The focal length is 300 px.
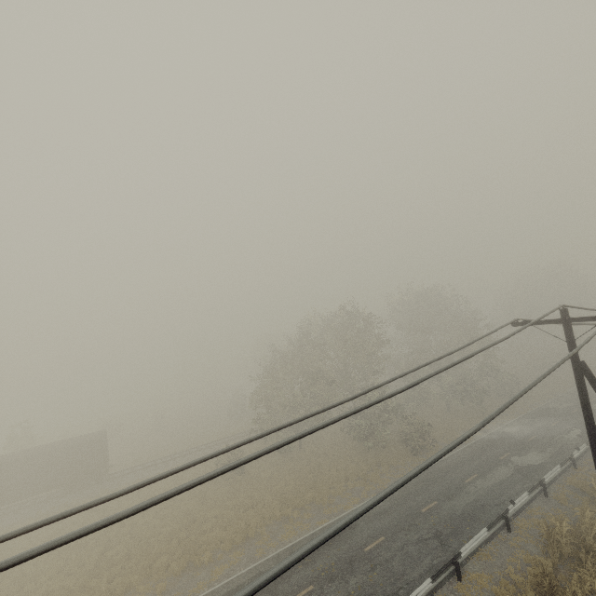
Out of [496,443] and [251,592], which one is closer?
[251,592]

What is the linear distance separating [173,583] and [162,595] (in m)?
0.87

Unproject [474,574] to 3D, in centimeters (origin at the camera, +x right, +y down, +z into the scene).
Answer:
(851, 1331, 1437)

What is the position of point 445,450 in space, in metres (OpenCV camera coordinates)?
(1.67, 1.73, 3.38)

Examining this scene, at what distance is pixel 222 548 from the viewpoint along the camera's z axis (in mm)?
18828

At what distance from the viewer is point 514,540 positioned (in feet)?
53.2

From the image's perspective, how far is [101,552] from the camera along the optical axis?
20156 mm

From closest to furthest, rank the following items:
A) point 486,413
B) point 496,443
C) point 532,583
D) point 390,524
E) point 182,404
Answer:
1. point 532,583
2. point 390,524
3. point 496,443
4. point 486,413
5. point 182,404

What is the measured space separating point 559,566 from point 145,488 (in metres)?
31.2

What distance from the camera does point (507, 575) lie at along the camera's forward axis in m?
14.2

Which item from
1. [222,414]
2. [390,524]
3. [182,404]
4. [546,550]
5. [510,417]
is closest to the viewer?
[546,550]

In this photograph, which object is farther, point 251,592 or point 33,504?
point 33,504

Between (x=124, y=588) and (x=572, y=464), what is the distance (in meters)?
31.4

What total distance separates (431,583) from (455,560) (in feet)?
5.83

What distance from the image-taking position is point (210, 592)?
50.7 ft

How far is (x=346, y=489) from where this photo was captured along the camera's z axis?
23.9 meters

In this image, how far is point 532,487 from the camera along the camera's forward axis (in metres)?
19.3

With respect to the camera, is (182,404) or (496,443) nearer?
(496,443)

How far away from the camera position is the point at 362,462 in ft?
89.2

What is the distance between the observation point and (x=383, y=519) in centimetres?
1917
